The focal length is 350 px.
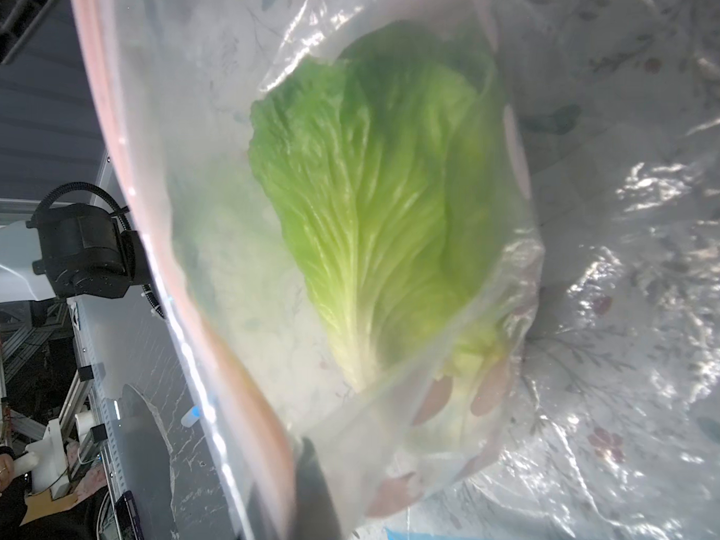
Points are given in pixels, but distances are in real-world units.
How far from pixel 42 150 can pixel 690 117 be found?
0.736m

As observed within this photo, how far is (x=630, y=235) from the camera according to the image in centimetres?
18.5

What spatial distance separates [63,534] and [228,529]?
708 millimetres

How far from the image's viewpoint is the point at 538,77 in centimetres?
19.9

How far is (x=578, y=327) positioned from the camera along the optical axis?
0.198 metres

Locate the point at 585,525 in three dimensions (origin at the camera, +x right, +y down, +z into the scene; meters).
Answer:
(0.109, 0.118, 0.203)

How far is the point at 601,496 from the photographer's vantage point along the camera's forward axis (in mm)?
199

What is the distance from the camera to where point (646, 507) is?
19.0 centimetres

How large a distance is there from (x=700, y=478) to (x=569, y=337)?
65 millimetres

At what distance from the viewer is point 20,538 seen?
2.242ft

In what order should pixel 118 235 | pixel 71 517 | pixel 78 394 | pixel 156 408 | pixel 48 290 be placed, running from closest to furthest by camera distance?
1. pixel 48 290
2. pixel 118 235
3. pixel 156 408
4. pixel 78 394
5. pixel 71 517

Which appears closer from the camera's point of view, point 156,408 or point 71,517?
point 156,408

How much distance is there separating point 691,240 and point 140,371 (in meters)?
0.621

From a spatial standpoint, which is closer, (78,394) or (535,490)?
(535,490)

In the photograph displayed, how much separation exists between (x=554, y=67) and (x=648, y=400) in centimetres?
15.3

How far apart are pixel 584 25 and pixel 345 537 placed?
0.734 feet

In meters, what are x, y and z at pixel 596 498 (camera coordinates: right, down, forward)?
(0.112, 0.104, 0.200)

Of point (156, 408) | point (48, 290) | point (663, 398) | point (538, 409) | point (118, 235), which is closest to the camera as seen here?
point (663, 398)

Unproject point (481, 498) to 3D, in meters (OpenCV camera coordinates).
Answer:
(0.069, 0.127, 0.230)

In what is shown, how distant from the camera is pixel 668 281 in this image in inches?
7.08

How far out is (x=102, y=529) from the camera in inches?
27.88

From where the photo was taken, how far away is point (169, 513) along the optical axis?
477mm

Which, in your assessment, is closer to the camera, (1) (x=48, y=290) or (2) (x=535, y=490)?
(2) (x=535, y=490)
